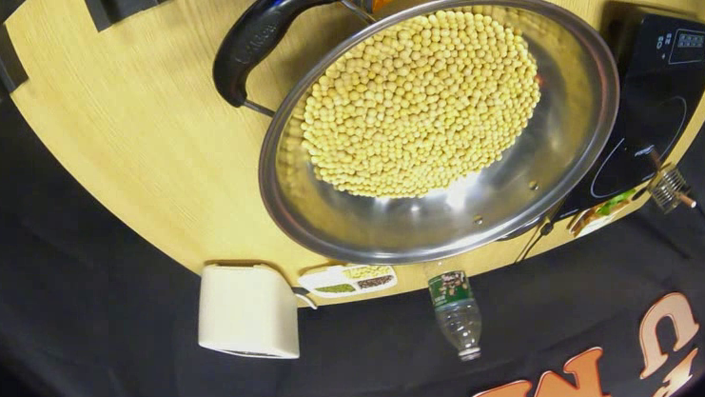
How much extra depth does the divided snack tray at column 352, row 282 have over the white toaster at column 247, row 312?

12.6 cm farther.

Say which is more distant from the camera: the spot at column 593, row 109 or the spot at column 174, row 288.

I'd go with the spot at column 174, row 288.

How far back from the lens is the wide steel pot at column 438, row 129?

The wide steel pot at column 438, row 129 sits about 22.3 cm away.

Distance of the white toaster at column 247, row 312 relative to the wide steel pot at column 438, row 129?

35.8 cm or so.

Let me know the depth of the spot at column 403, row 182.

The camera is 26.8 cm from the spot at column 403, row 182.

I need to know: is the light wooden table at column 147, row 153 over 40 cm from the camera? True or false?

false

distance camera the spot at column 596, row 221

I'd say 43.3 cm.

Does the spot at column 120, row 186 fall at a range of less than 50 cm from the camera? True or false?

true

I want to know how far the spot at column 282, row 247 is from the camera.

The depth is 40.2 cm.

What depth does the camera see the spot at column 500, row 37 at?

About 15.5 cm.

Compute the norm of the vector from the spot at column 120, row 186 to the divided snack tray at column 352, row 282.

Straight line: 38.6 cm.

